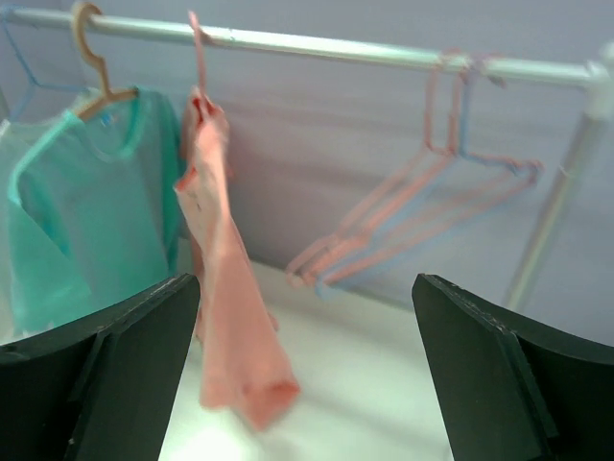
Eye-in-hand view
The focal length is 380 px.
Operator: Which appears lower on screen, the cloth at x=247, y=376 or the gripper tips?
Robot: the cloth at x=247, y=376
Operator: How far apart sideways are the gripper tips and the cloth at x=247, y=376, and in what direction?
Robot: 0.067 metres to the left
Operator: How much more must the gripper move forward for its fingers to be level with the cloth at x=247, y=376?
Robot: 0.079 metres
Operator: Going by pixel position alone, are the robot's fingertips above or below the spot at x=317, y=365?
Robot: above
